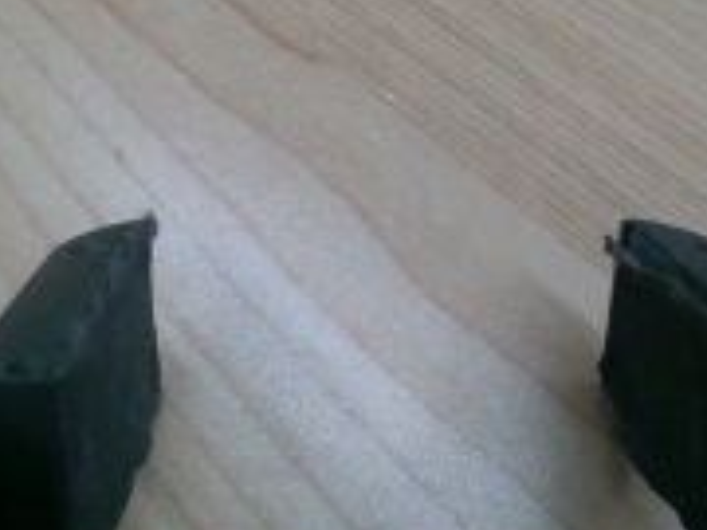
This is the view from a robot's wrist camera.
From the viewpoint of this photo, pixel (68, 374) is 6.4 centimetres away.
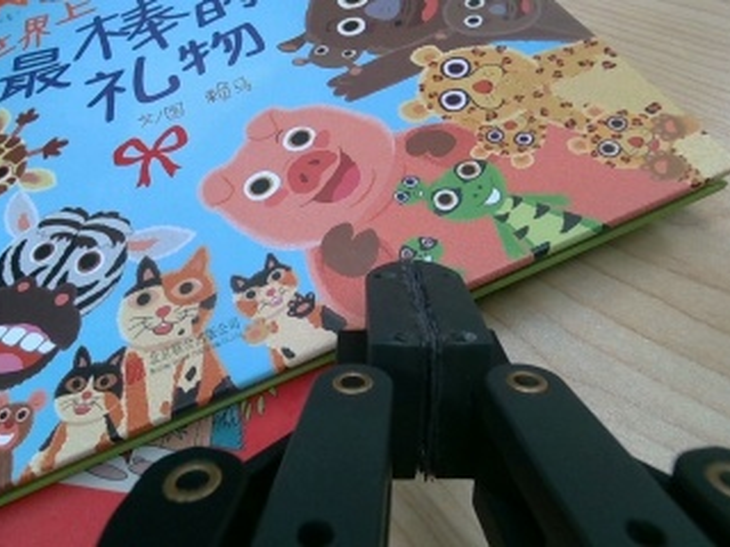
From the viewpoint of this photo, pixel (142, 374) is 10.1 centimetres away.
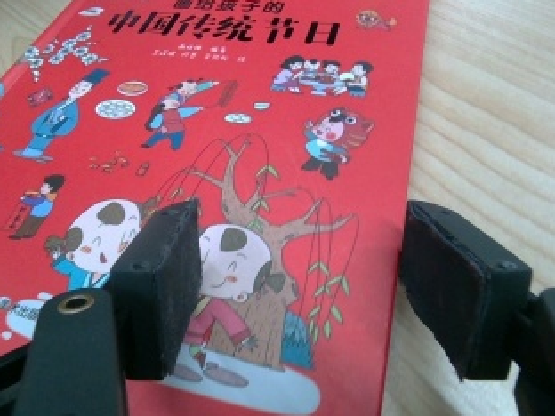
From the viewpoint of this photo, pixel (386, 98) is 12.7 centimetres away.
